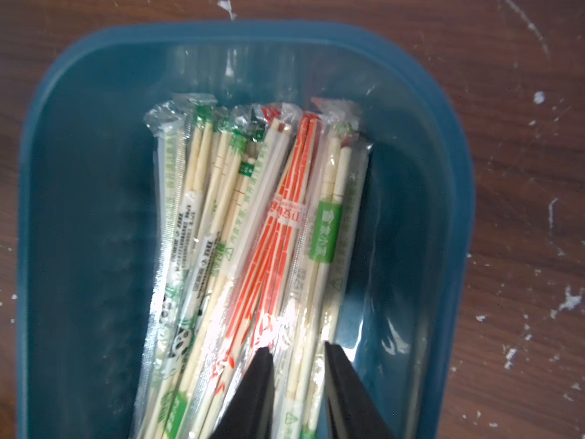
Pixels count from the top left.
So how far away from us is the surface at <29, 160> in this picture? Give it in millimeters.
98

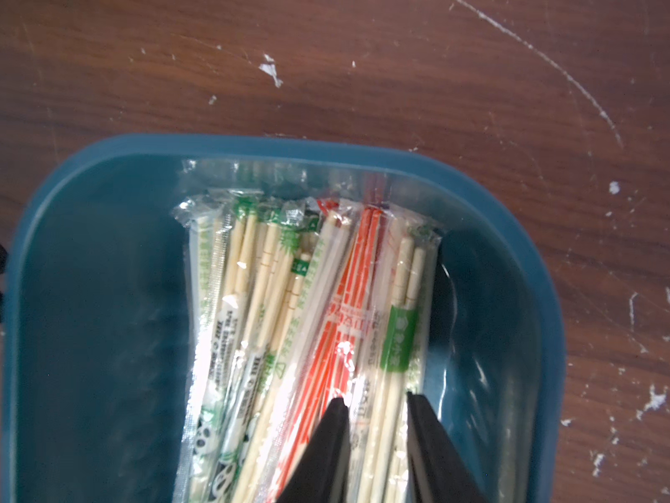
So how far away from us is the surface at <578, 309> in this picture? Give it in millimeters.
124

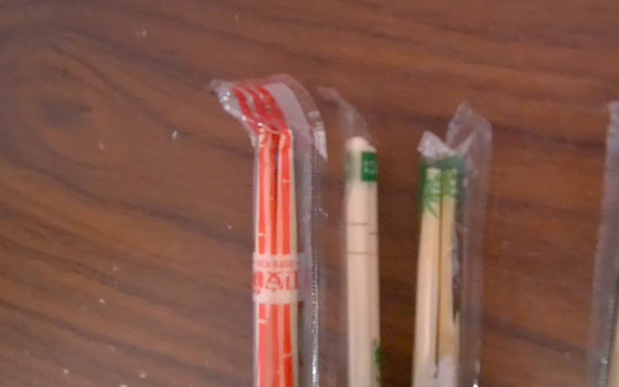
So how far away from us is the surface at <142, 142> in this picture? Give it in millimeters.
119

